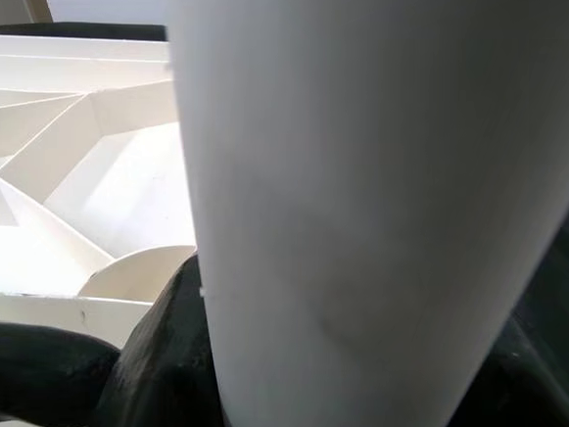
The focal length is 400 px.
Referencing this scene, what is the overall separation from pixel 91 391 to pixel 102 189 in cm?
27.0

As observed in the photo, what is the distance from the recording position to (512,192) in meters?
0.047

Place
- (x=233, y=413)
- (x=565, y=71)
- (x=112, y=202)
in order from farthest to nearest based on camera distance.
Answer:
(x=112, y=202)
(x=233, y=413)
(x=565, y=71)

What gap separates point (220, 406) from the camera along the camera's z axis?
0.062 meters

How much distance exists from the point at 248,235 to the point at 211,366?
21 mm

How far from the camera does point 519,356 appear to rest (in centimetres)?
6.2

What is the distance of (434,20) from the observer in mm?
38

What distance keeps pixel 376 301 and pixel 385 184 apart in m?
0.018

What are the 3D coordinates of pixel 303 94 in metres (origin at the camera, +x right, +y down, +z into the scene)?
(0.002, -0.013, 0.043)

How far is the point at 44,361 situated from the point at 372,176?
7.2cm

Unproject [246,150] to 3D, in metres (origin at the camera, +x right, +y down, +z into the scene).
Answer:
(-0.005, -0.008, 0.049)

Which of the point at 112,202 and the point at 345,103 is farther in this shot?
the point at 112,202

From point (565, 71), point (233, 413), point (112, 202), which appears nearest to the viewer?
point (565, 71)

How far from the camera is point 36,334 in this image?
7.9 cm

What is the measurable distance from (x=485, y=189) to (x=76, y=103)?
0.389 m

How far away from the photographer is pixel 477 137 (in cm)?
4.3

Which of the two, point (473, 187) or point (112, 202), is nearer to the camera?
point (473, 187)

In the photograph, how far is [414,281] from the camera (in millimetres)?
53

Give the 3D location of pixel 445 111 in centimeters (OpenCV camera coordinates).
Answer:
(1.7, -1.1, 4.1)

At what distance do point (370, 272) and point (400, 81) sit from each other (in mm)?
24

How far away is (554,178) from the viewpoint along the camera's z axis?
0.047m

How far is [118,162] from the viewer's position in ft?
1.137

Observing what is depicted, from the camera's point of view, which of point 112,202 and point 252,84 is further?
point 112,202
